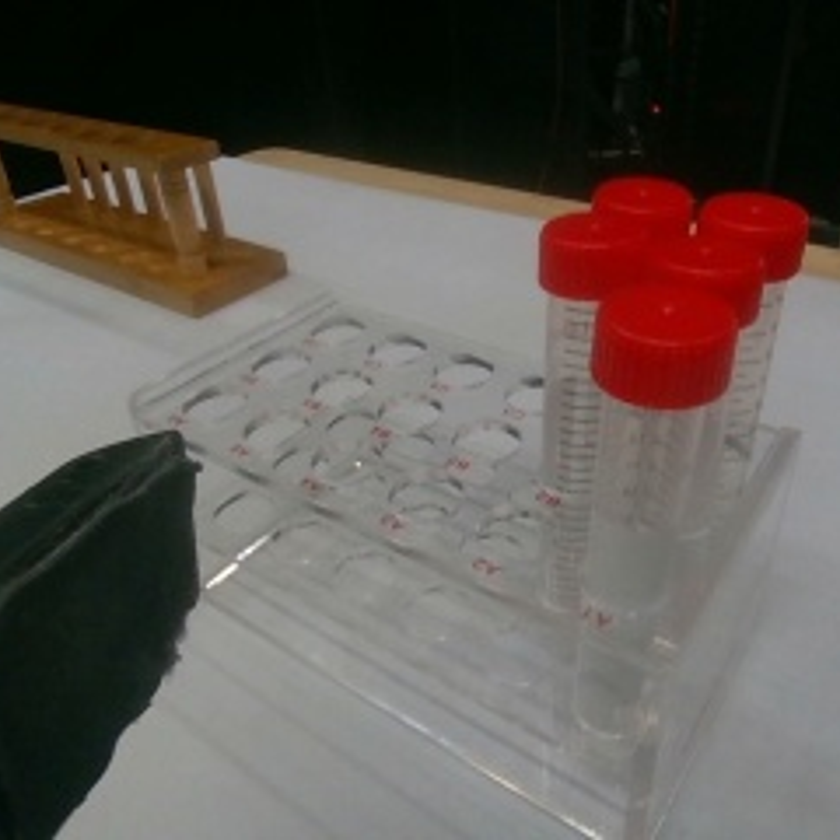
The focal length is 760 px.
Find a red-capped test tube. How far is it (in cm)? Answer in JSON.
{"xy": [593, 246], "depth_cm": 13.5}
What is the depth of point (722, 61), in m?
1.808
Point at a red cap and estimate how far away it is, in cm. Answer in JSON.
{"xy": [663, 323], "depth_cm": 11.1}
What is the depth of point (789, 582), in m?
0.235
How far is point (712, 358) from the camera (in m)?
0.110
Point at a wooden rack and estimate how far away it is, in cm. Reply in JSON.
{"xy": [124, 232], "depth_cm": 48.2}
